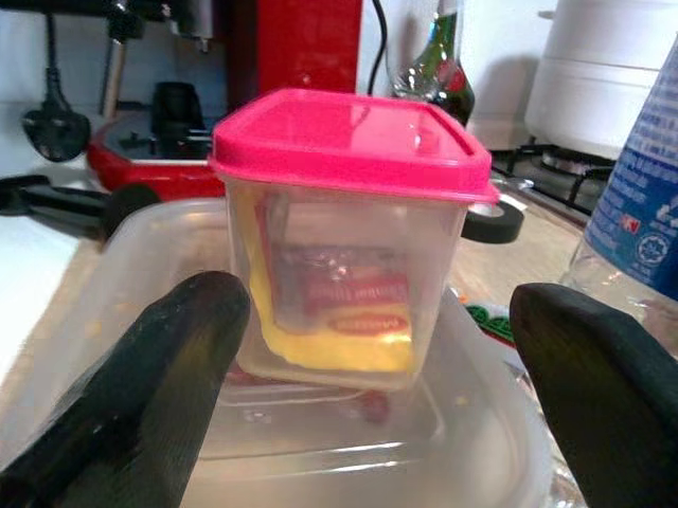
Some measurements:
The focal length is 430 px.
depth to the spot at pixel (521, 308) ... 96 mm
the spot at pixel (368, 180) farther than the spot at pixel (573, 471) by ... 38 mm
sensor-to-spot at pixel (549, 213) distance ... 427 mm
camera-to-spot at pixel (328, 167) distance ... 112 mm
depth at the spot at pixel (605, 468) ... 69 mm
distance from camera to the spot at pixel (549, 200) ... 443 mm
